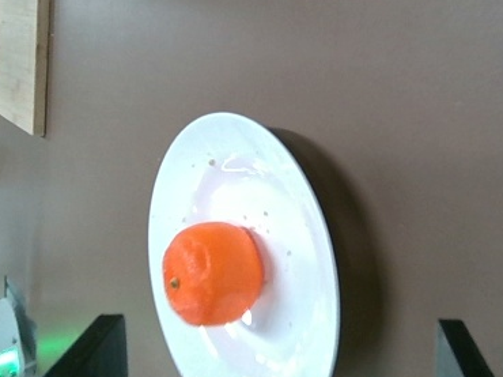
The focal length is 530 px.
Input: How far left/right must the TCP travel to sit in line with the orange seen at x=212, y=266? [metres]
Output: 0.059 left
Input: How far do I need to slide sideways to line up with the round white plate seen at x=257, y=370? [metres]
Output: 0.033 left
Input: Tool tip moves 0.08 m along its heading. Still short of the orange seen at x=212, y=266 afterwards?
Output: Yes
Input: To line the tool tip up with the round white plate seen at x=257, y=370, do you move up or down in the image?
Output: down
Input: How far ahead along the tool axis is the round white plate seen at x=257, y=370 from the TCP? [metres] Number only.
Output: 0.202
